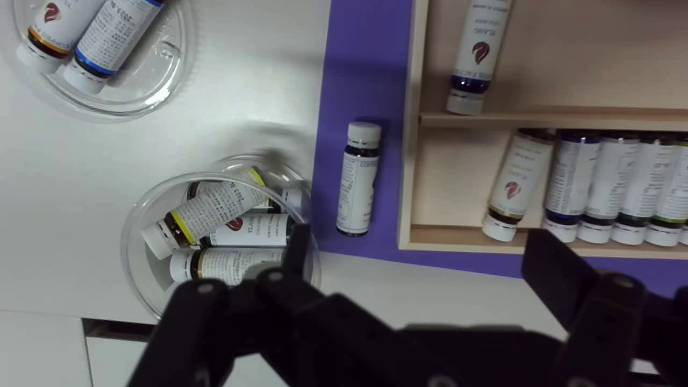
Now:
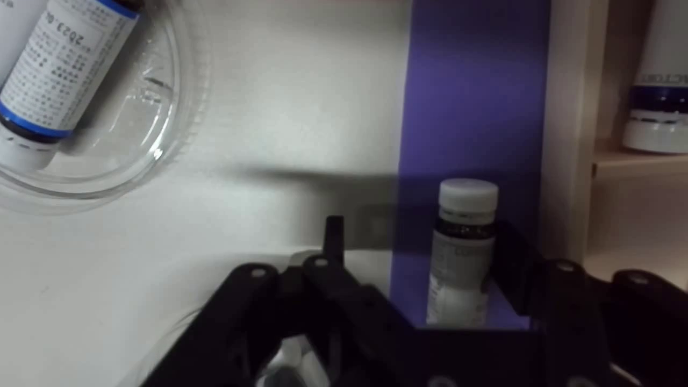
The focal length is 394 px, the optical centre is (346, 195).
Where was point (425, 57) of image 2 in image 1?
[336, 45]
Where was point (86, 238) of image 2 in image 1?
[119, 141]
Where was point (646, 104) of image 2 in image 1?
[454, 85]
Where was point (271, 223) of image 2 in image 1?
[238, 141]
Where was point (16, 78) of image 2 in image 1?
[90, 37]
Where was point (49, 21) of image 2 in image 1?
[112, 6]
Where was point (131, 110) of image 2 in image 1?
[153, 61]
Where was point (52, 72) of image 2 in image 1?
[112, 36]
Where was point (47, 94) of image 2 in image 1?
[107, 48]
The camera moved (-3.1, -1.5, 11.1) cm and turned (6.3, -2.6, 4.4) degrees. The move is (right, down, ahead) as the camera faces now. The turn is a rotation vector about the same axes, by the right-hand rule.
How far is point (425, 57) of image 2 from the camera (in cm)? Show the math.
Same point in image 1: (336, 45)
Lens distortion: small
Without the rotation = (336, 45) rotated by (-6.3, 2.6, -4.4) degrees = (344, 93)
Shift in x = 344 − 425 = -81 px
Pixels from centre = 344 − 346 = -2 px
Depth = (focal length × move right − pixels from centre × move ahead) ÷ shift = (394 × (-3.1) − (-2) × 11.1) ÷ (-81) = (-1221.4 − (-22.2)) ÷ (-81) = -1199.2 ÷ (-81) = 14.8 cm
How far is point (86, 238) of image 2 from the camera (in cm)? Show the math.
Same point in image 1: (119, 141)
Lens distortion: small
Without the rotation = (119, 141) rotated by (-6.3, 2.6, -4.4) degrees = (142, 202)
Shift in x = 142 − 86 = 56 px
Pixels from centre = 142 − 346 = -204 px
Depth = (focal length × move right − pixels from centre × move ahead) ÷ shift = (394 × (-3.1) − (-204) × 11.1) ÷ 56 = (-1221.4 − (-2264.4)) ÷ 56 = 1043 ÷ 56 = 18.6 cm
